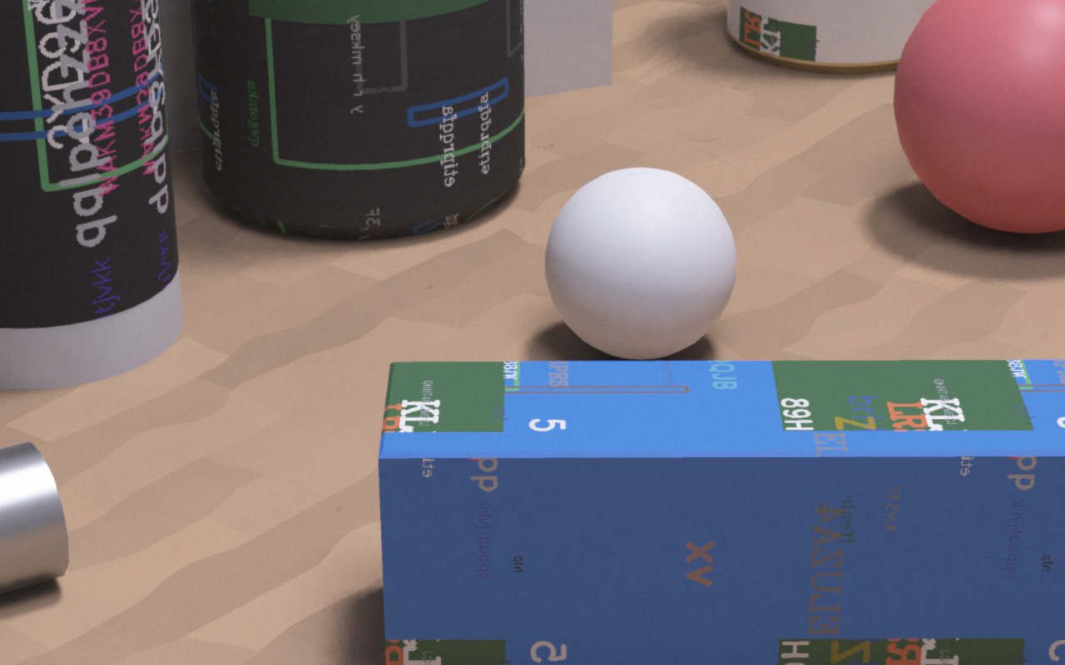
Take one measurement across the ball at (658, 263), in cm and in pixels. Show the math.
Physical span ≈ 4.2 cm
Opposite edges: (545, 263), (735, 263)
Span in the image = 735 - 545 = 190 px
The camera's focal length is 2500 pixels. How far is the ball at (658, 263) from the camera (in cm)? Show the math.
Distance = focal length × physical span / span in the image = 2500 × 4.2 / 190 = 55.3 cm
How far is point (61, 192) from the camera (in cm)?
53.4
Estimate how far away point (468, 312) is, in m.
0.587
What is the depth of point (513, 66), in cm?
62.7
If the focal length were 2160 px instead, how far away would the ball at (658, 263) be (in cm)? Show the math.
Distance = focal length × physical span / span in the image = 2160 × 4.2 / 190 = 47.7 cm
